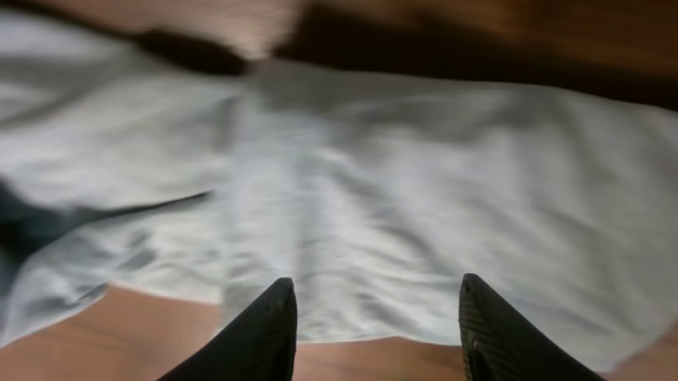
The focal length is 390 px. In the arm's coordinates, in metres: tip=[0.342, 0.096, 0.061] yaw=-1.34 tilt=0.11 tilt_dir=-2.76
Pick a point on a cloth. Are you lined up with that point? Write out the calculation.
Cloth: at (369, 185)
Spot straight below the gripper: (373, 192)
Offset right in the image ≈ -0.001 m
Offset up in the image ≈ 0.002 m
Image right, in the arm's axes = (cos(yaw), sin(yaw)) = (cos(-1.34), sin(-1.34)) = (0.229, -0.973)
Image up, in the arm's axes = (-sin(yaw), cos(yaw)) = (0.973, 0.229)
Move = offset right * image right + offset up * image up = -0.001 * (0.229, -0.973) + 0.002 * (0.973, 0.229) = (0.002, 0.001) m
New position = tip + move = (0.342, 0.096) + (0.002, 0.001) = (0.344, 0.097) m
Length of the move = sqrt(0.002^2 + 0.001^2) = 0.002 m
Lined up (within 0.02 m)? 0.002 < 0.02, so yes
